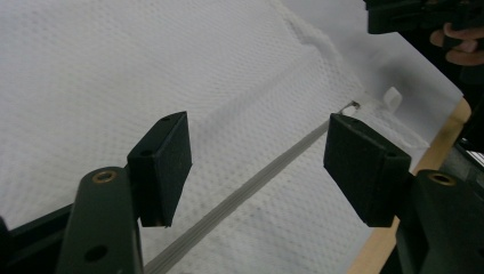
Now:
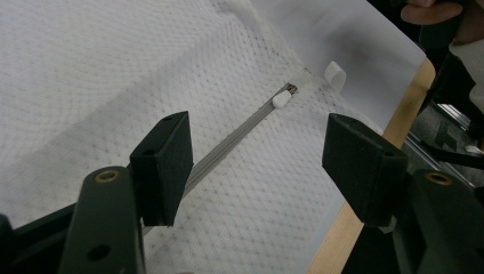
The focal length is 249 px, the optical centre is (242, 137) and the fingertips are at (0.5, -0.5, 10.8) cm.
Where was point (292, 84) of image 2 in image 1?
[356, 102]
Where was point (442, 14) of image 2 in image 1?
[481, 58]
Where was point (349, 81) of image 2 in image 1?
[403, 104]
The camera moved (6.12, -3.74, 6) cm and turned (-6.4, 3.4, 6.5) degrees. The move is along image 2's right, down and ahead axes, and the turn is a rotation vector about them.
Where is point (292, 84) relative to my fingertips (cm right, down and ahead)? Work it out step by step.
Same point in image 1: (356, 102)
Lens distortion: small
Without the rotation = (356, 102) rotated by (6.4, -3.4, -6.5) degrees = (335, 62)
Shift in x = 335 - 292 = 43 px
Pixels from centre = 335 - 242 = 93 px
Depth = (focal length * move right - pixels from centre * move ahead) / shift = (249 * 6.12 - 93 * 6) / 43 = (1523.88 - 558) / 43 = 965.88 / 43 = 22.5 cm
Right of the camera = (x - centre x) * depth / focal length = (292 - 242) * 22.5 / 249 = 4.5 cm
Down from the camera = (y - centre y) * depth / focal length = (84 - 137) * 22.5 / 249 = -4.8 cm
From the fingertips = (right, down, depth) - fingertips = (4.5, -4.8, 22.5) - (0.5, -0.5, 10.8) = (4.0, -4.3, 11.7) cm
Would closing now pinch that exact spot? no
